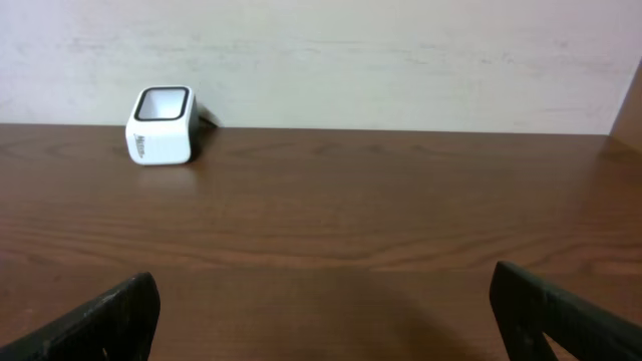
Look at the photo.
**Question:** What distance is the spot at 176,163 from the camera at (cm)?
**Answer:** 48.0 cm

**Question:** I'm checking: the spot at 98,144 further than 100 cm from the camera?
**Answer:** no

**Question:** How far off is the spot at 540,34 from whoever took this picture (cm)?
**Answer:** 50.2 cm

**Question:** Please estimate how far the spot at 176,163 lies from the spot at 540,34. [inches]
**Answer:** 23.3 in

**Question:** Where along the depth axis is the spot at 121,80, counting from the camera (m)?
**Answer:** 0.566 m

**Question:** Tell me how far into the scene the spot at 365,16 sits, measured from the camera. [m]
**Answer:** 0.500 m

